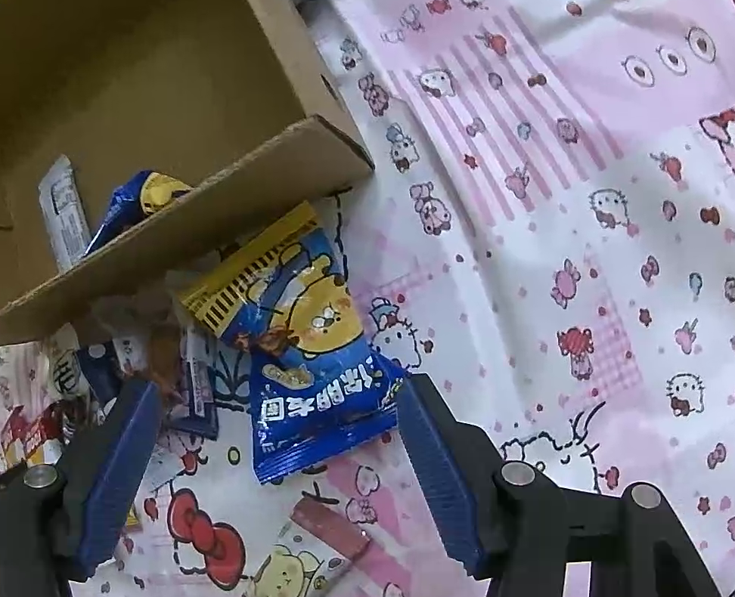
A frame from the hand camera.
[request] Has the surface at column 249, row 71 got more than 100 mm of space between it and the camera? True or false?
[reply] true
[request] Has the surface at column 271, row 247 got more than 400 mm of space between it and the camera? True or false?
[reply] false
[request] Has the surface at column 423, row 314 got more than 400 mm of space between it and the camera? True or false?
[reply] false
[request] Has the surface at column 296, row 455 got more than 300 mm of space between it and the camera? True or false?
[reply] false
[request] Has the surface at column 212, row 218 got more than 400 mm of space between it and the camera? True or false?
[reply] false
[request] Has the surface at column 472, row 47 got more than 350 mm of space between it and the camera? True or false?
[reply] false
